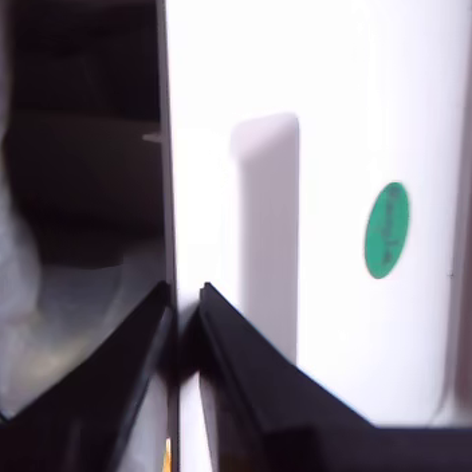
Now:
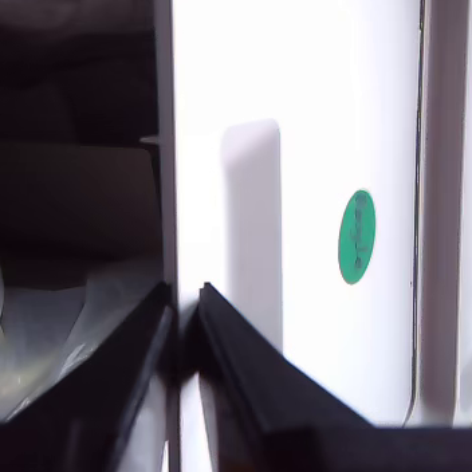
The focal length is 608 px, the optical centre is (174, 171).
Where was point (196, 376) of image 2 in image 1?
moved
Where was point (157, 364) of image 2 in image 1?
on the gripper
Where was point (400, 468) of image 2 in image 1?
on the gripper
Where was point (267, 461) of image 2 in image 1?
on the gripper
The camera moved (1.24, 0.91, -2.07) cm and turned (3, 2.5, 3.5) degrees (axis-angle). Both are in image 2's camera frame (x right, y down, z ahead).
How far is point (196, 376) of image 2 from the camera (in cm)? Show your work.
Same point in image 1: it moved, so can't triangulate
Estimated depth ≈ 12.2 cm
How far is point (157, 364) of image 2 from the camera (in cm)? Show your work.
Same point in image 1: it moves with the camera, so can't triangulate
Estimated depth ≈ 10.1 cm
